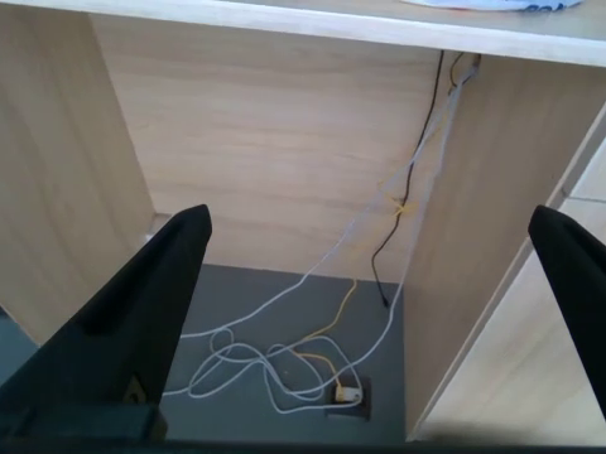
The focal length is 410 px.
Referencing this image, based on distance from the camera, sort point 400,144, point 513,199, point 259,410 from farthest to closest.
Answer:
point 259,410, point 400,144, point 513,199

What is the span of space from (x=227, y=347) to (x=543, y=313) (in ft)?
2.72

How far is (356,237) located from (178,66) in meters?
0.59

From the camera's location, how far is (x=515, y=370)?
2.074 ft

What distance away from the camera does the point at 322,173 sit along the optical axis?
3.329ft

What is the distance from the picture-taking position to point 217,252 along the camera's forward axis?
4.205 ft

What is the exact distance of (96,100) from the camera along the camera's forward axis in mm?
897

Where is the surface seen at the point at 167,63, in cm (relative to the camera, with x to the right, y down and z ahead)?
(-26.9, -32.7, 88.6)

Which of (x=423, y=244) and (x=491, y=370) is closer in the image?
(x=491, y=370)

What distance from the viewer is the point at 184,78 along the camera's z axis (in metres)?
0.90

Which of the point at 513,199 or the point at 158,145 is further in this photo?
the point at 158,145

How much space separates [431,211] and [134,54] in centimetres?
70.6

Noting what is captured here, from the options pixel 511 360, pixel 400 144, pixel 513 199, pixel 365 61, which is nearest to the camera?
pixel 513 199

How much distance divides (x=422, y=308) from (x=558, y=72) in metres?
0.63

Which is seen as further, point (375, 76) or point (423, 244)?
point (423, 244)

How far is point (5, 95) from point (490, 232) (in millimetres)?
751

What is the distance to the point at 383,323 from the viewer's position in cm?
116.5

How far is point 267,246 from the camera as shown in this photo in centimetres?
122.6

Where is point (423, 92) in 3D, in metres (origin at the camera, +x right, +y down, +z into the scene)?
(0.243, -0.268, 0.833)

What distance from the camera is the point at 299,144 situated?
0.97 meters

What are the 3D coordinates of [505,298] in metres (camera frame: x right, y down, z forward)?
(0.258, 0.092, 0.514)

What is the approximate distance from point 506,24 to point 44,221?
0.79m

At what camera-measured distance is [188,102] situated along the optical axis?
0.94m
